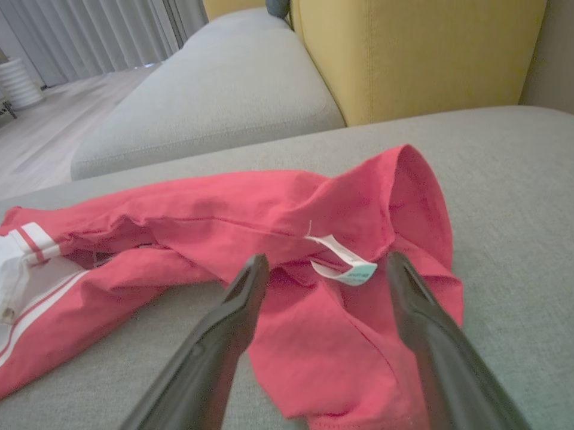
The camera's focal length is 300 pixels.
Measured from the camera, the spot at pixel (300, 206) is 15.4 cm away.
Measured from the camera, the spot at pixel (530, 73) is 47.5 cm away.
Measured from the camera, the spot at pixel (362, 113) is 53.8 cm away.
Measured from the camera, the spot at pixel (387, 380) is 12.1 cm away.
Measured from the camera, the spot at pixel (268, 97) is 62.0 cm away.
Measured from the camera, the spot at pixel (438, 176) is 26.1 cm away.
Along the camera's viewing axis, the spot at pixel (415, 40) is 43.6 cm out.
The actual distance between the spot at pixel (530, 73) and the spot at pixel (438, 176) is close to 41.4 cm.
